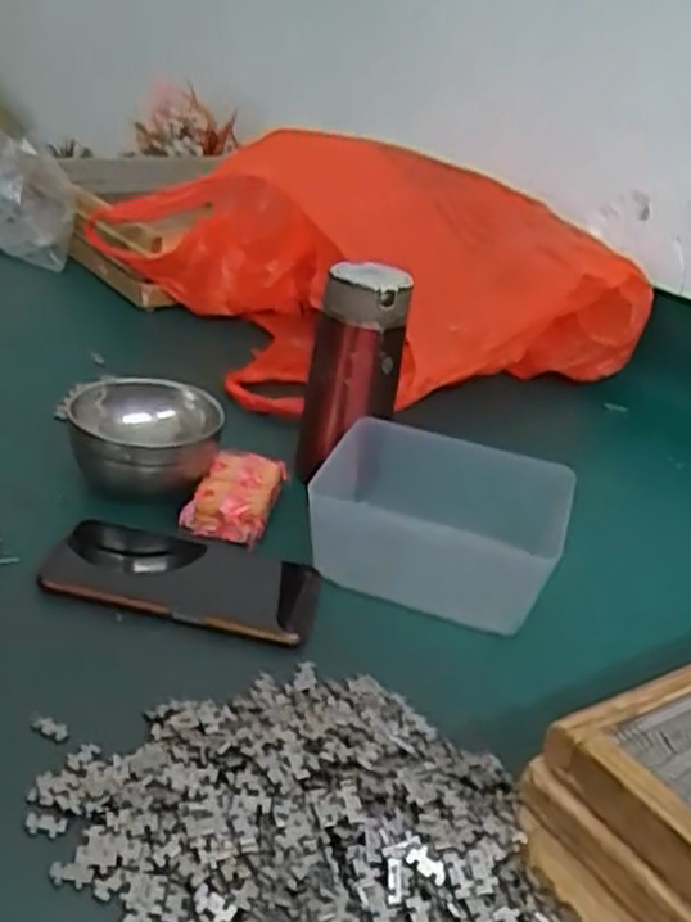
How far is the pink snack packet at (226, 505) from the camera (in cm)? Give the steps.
Endpoints: (250, 452), (213, 539)
Actual size ≈ 6.6 cm
Size in the image = √((250 - 213)² + (539 - 452)²) = 95 px
Focal length ≈ 940 px
Depth = focal length × actual size / size in the image = 940 × 6.6 / 95 = 65.3 cm
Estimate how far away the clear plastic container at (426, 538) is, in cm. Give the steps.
Endpoints: (308, 490), (562, 554)
Actual size ≈ 16.9 cm
Size in the image = √((562 - 308)² + (554 - 490)²) = 262 px
Depth = focal length × actual size / size in the image = 940 × 16.9 / 262 = 60.6 cm
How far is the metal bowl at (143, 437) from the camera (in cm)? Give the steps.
Endpoints: (64, 419), (225, 419)
Actual size ≈ 11.4 cm
Size in the image = 225 - 64 = 161 px
Depth = focal length × actual size / size in the image = 940 × 11.4 / 161 = 66.6 cm
